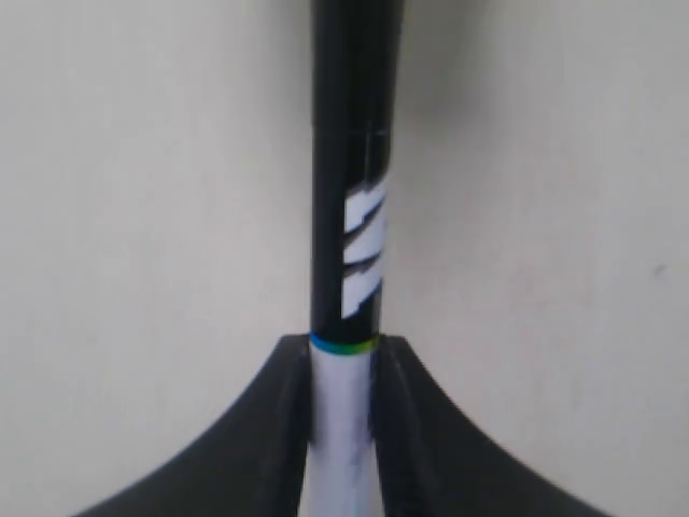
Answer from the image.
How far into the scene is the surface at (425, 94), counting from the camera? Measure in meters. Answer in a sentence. The camera is separated from the surface at (425, 94) by 0.136 meters.
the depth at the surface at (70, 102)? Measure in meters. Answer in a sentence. Along the camera's viewing axis, the surface at (70, 102) is 0.156 meters out.
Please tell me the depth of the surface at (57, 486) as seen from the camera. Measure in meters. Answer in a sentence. The distance between the lens and the surface at (57, 486) is 0.224 meters.
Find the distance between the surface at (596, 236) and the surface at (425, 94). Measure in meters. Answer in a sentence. Measured point to point, the surface at (596, 236) and the surface at (425, 94) are 0.059 meters apart.
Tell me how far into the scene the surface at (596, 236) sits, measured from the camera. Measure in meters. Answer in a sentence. From the lens, the surface at (596, 236) is about 0.141 meters away.
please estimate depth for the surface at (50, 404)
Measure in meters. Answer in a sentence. The photo places the surface at (50, 404) at a depth of 0.206 meters.
